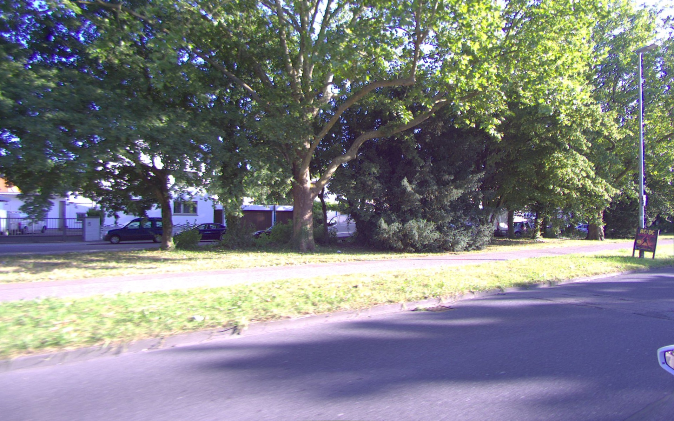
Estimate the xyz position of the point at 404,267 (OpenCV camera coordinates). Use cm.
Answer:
(197, 161, 1056)

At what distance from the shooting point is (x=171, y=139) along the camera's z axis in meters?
10.8

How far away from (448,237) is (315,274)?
10.3m

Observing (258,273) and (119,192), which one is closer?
(258,273)

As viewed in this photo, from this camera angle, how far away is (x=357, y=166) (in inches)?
714

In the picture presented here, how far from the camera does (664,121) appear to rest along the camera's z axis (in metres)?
24.4

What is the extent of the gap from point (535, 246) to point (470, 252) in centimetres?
641

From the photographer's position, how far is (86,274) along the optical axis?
9.01m

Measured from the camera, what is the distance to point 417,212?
16199 mm

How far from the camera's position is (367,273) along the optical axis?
29.6 ft

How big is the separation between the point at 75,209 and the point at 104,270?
43029 millimetres

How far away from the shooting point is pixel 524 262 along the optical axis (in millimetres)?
11728

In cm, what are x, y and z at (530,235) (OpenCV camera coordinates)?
(1570, 176, 2847)

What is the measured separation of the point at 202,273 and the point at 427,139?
13.5 m

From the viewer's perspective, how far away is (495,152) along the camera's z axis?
23.6m

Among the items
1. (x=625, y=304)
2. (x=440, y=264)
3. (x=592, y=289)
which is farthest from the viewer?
(x=440, y=264)

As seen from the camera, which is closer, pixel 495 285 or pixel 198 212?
pixel 495 285

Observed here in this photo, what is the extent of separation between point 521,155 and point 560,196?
464 cm

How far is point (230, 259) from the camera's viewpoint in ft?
40.2

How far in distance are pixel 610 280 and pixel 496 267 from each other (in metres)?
2.83

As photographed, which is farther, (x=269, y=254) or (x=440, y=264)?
(x=269, y=254)

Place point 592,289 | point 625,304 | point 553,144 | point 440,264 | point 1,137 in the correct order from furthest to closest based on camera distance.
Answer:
point 553,144, point 1,137, point 440,264, point 592,289, point 625,304

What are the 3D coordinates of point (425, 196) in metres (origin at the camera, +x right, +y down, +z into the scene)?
(4.38, -0.78, 17.51)
